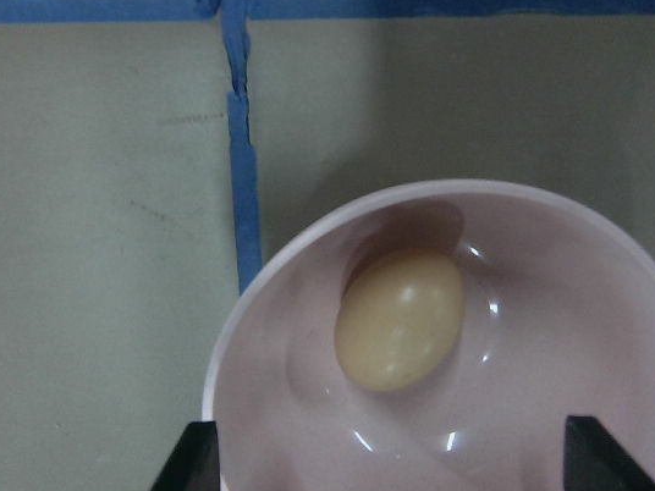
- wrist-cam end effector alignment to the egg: 1 centimetre right; 2 centimetres up
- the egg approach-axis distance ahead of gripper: 4 centimetres
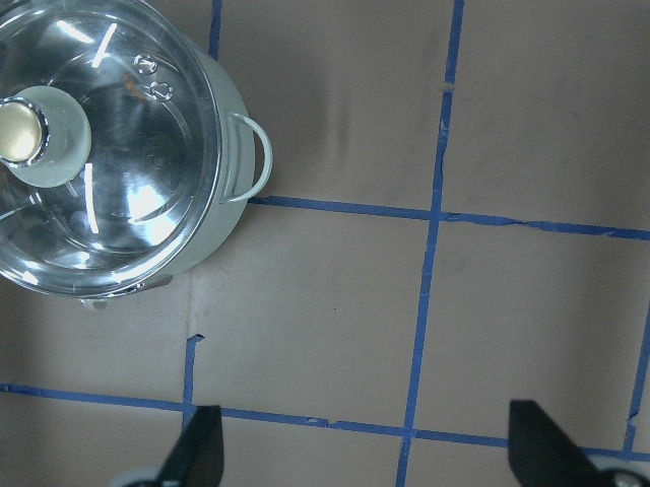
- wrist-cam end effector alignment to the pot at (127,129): 19 centimetres left; 13 centimetres up
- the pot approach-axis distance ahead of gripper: 28 centimetres
